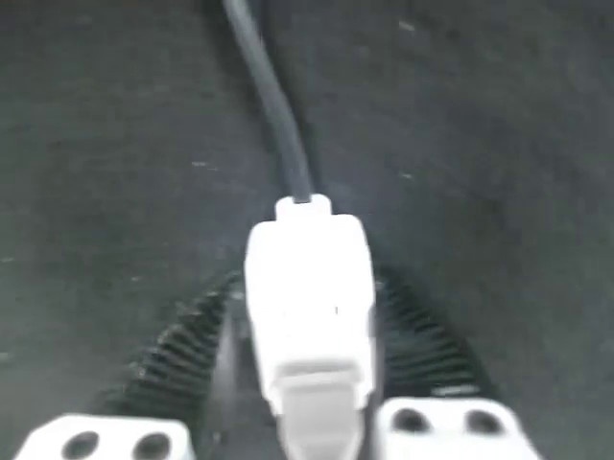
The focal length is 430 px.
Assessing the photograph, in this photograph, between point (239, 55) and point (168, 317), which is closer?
point (239, 55)

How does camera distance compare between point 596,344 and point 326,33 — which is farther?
point 596,344

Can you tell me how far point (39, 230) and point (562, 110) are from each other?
13.1 cm

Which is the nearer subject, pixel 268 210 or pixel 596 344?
pixel 268 210

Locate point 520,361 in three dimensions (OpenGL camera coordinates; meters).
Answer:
(0.068, -0.043, -0.136)

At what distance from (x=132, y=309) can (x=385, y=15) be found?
3.90 inches

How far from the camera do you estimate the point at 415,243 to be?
0.12 metres

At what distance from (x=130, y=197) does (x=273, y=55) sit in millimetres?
49

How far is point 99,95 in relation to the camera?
9.7 cm

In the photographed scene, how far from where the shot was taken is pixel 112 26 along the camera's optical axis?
91 mm

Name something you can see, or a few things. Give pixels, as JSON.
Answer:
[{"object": "held plug", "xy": [309, 278]}]

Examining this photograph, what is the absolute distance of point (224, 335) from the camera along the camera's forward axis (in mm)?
100

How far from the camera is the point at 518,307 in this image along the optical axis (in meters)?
0.13

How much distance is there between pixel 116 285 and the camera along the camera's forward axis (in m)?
0.12

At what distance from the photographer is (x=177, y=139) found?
102mm

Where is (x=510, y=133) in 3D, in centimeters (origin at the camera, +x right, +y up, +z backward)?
(4.9, 2.1, -10.3)

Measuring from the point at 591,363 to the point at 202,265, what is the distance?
124 millimetres

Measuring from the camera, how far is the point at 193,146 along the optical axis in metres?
0.10
